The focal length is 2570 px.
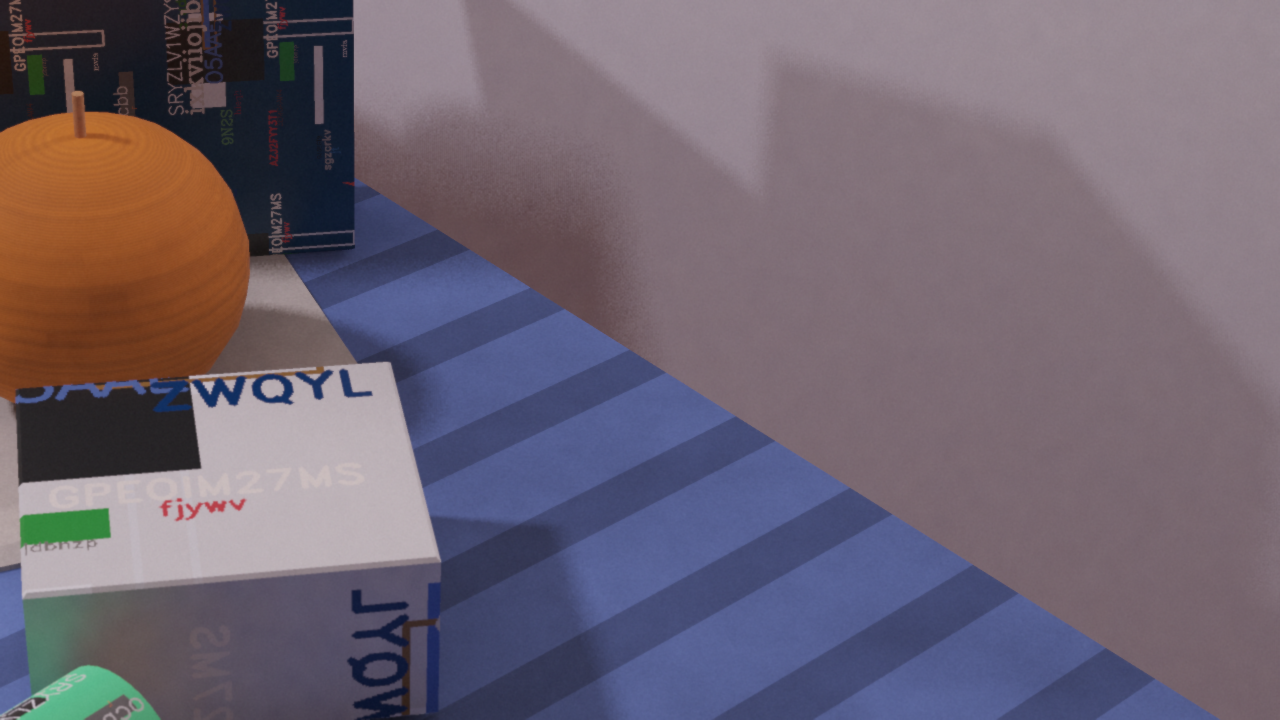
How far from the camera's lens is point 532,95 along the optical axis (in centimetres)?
110.6

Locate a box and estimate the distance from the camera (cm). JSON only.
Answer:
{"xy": [231, 543], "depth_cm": 48.3}

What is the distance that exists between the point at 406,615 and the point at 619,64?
1.947ft

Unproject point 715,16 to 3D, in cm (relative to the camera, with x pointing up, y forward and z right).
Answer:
(13.4, 100.3, 2.9)

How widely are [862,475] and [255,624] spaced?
0.573 m

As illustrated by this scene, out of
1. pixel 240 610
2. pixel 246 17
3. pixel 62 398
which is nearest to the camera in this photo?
pixel 240 610

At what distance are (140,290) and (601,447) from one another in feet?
0.364

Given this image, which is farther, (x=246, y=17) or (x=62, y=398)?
(x=246, y=17)

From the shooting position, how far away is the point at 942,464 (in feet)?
3.264

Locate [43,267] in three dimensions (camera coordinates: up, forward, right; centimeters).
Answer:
(1.9, 54.0, -12.5)

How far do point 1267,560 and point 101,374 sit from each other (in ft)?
1.571

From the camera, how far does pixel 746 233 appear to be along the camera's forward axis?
1.034m

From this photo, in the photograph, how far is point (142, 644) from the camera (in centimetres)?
47.9

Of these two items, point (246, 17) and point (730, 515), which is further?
point (246, 17)

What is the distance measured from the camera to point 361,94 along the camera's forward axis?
1.203 meters

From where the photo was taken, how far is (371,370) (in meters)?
0.535

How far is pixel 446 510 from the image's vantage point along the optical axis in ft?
1.845

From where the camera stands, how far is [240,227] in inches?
22.55
